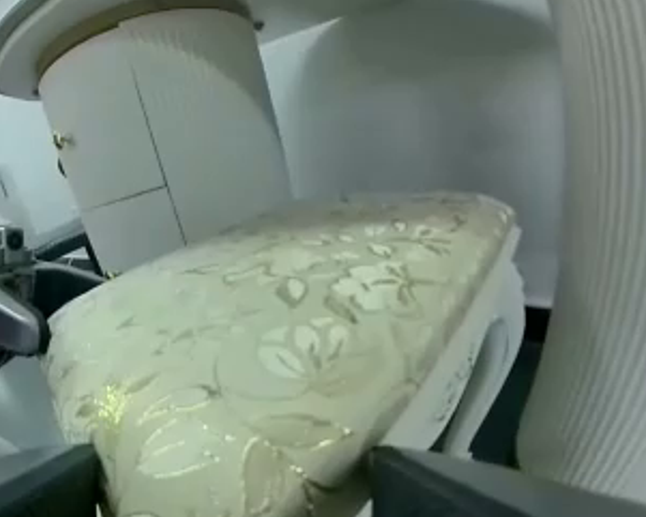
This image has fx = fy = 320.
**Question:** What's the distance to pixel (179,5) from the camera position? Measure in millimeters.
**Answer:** about 339 mm

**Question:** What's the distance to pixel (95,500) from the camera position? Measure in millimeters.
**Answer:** about 71 mm

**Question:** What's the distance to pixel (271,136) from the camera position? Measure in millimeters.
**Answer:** about 513 mm

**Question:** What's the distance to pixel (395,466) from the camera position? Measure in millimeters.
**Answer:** about 74 mm

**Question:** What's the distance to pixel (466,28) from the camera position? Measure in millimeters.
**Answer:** about 548 mm

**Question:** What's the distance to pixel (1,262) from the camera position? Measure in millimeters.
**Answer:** about 179 mm

